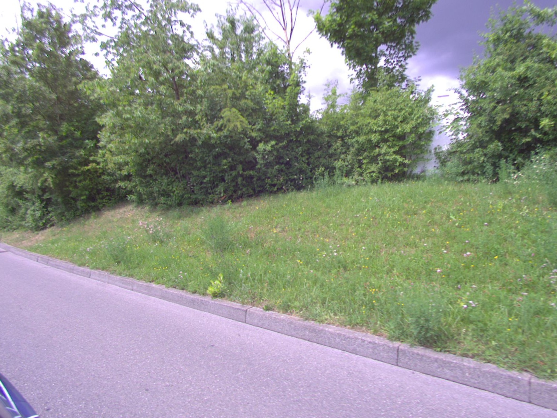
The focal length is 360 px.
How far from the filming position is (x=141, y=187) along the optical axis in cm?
1281

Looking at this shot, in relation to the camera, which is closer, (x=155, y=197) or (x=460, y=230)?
(x=460, y=230)

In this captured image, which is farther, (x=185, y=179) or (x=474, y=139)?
(x=185, y=179)

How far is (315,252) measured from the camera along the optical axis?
20.2 ft

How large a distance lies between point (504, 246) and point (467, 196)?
259 cm

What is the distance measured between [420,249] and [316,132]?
614 centimetres

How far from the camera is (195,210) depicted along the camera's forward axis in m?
10.8

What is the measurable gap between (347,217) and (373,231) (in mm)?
1106

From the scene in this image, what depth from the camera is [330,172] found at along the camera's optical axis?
36.5 ft

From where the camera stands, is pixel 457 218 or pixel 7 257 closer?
pixel 457 218

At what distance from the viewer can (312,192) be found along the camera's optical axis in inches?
414

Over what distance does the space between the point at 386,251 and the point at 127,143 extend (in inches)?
370

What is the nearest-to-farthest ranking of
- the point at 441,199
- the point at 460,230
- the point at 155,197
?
1. the point at 460,230
2. the point at 441,199
3. the point at 155,197

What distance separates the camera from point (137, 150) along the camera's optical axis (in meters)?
10.6

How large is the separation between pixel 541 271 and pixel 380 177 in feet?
22.7

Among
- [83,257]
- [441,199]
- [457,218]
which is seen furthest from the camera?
[83,257]

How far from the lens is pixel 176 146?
426 inches

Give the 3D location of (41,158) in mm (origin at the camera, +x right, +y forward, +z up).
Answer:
(-9622, 15068, 1995)

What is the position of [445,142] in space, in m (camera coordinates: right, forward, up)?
(4.86, 10.37, 1.87)

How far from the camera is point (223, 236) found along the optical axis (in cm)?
739

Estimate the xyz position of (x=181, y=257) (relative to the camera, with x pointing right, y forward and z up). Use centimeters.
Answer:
(-191, 723, -94)

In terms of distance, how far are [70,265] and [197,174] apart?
4.00 m

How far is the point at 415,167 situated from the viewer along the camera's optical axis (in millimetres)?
10271
